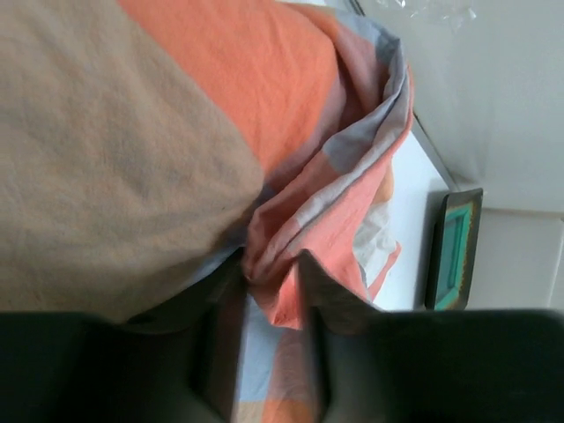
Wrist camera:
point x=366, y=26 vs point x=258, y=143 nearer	point x=258, y=143
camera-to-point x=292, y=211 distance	14.0 cm
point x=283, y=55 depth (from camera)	11.6 cm
